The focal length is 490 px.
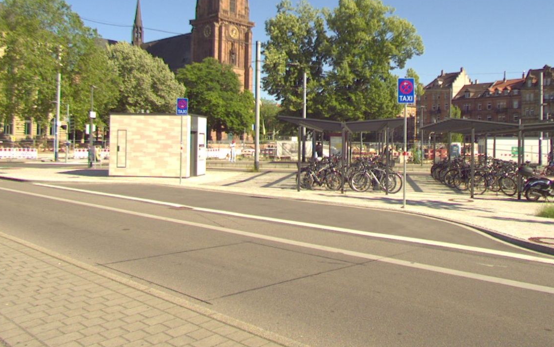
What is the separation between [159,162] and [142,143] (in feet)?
3.70

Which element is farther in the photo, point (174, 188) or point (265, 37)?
point (265, 37)

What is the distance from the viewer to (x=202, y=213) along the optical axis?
38.2 ft

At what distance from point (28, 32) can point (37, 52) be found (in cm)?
289

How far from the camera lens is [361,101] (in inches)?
2200

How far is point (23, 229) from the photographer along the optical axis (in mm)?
8861

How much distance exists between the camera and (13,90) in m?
63.5

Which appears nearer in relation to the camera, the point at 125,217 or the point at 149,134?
the point at 125,217

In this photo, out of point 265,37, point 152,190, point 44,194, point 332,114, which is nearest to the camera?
point 44,194

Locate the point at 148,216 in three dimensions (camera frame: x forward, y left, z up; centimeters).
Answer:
(1098, 276, -89)

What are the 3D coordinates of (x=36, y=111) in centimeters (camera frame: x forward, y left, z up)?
(6406, 3036, 774)

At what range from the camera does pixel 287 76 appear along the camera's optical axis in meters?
67.6

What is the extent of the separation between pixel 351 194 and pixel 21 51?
62077 mm

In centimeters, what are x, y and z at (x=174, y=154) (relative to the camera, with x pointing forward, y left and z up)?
(2248, 457, 86)

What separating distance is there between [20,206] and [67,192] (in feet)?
14.3

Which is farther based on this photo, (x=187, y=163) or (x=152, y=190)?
(x=187, y=163)

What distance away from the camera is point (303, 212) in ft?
38.4

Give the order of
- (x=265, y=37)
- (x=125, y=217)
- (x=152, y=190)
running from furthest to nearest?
(x=265, y=37)
(x=152, y=190)
(x=125, y=217)

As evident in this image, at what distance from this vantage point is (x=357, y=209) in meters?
12.1

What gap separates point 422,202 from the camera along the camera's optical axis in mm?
14672

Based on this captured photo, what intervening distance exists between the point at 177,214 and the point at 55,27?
60.8 metres

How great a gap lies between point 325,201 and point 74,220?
6.46 metres

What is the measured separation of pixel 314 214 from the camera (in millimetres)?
11437
